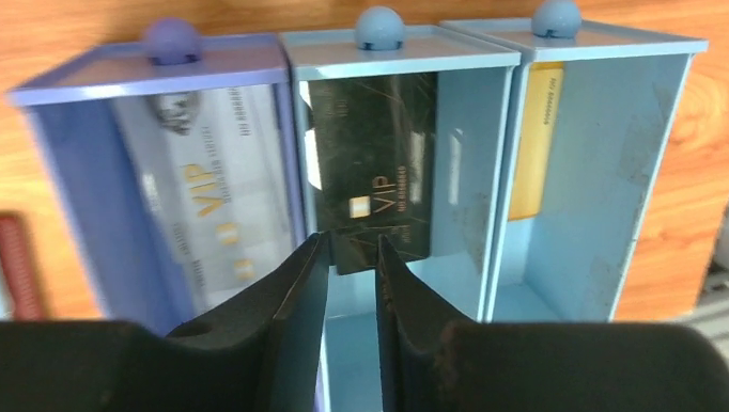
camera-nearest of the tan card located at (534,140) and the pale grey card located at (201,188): The pale grey card.
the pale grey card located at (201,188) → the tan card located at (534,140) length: 6.9 in.
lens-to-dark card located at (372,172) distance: 8.8 in.
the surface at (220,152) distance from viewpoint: 8.1 in.
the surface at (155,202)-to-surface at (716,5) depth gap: 1.4 in.
